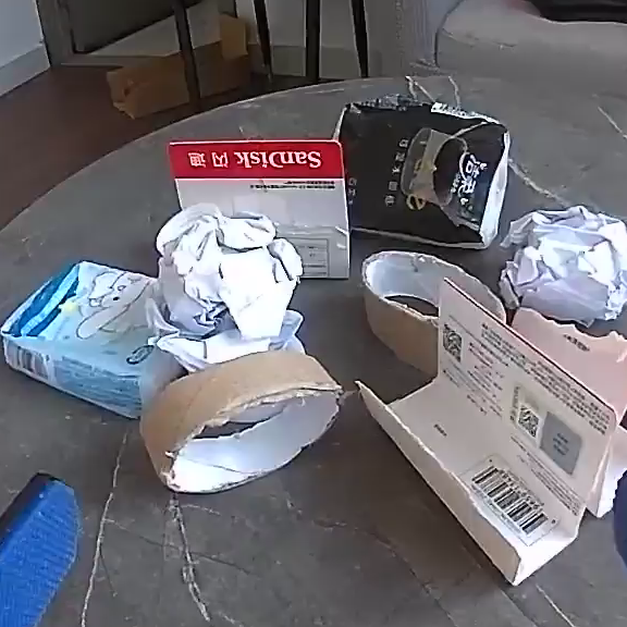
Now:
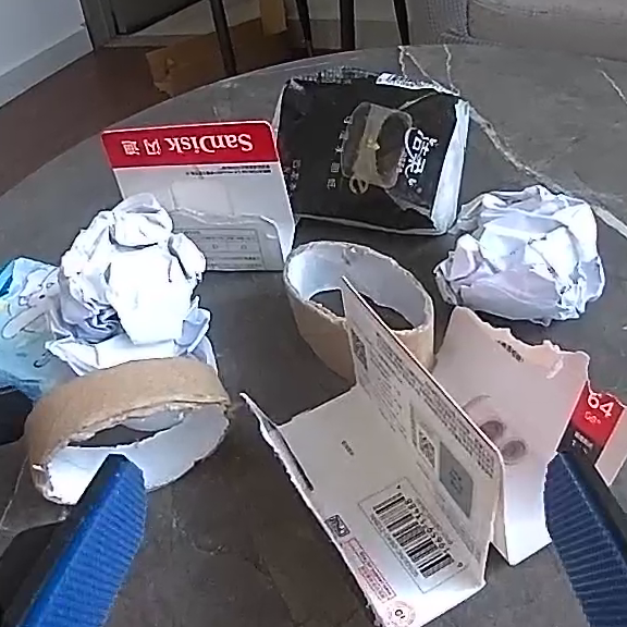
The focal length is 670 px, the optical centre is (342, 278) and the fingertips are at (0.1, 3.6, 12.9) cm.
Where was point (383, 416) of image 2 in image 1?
[473, 401]
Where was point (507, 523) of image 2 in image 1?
[604, 478]
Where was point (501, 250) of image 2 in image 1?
[557, 260]
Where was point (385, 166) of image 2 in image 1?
[441, 185]
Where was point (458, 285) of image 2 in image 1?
[523, 289]
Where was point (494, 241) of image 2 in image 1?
[550, 252]
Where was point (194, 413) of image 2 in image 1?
[311, 400]
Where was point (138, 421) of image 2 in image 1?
[249, 412]
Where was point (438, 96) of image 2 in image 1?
[488, 125]
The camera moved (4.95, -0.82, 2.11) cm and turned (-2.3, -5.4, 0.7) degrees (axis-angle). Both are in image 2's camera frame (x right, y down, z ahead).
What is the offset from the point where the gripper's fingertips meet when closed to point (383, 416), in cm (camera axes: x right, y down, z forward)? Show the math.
Match in image 1: (473, 401)
Lens distortion: small
With the camera's turn undone = (473, 401) rotated by (2.3, 5.4, -0.7) degrees = (540, 374)
Disparity in x = 540 - 383 = 157 px
Pixels from centre = 540 - 342 = 198 px
Depth = (focal length * move right - pixels from centre * move ahead) / disparity = (670 * 4.95 - 198 * 2.11) / 157 = (3316.5 - 417.78) / 157 = 2898.72 / 157 = 18.5 cm
Right of the camera = (x - centre x) * depth / focal length = (383 - 342) * 18.5 / 670 = 1.1 cm
Down from the camera = (y - centre y) * depth / focal length = (416 - 278) * 18.5 / 670 = 3.8 cm
From the fingertips = (right, down, depth) - fingertips = (1.1, 3.8, 18.5) - (0.1, 3.6, 12.9) = (1.0, 0.2, 5.6) cm
Between the fingers? no
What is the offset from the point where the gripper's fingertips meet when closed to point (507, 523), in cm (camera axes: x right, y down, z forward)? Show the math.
Match in image 1: (604, 478)
Lens distortion: too large to triangulate
Estimated depth: about 15.1 cm
Right of the camera: about 4.0 cm
Down from the camera: about 5.9 cm
From the fingertips = (right, down, depth) - fingertips = (4.0, 5.9, 15.1) - (0.1, 3.6, 12.9) = (3.9, 2.3, 2.2) cm
Between the fingers? no
